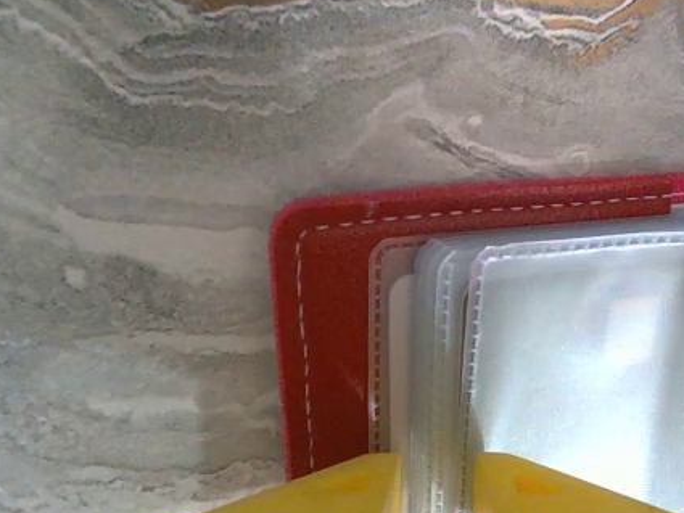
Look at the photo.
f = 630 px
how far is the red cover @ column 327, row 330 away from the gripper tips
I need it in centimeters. 3.0 centimetres.
